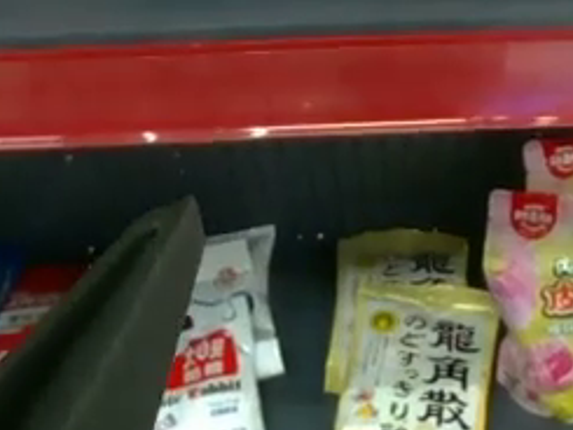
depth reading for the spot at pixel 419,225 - 793 millimeters
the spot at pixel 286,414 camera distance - 672 millimeters
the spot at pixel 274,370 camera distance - 689 millimeters
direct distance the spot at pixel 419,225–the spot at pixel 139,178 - 277 millimeters
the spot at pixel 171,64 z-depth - 323 millimeters
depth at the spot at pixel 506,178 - 739 millimeters
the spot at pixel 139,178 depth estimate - 783 millimeters
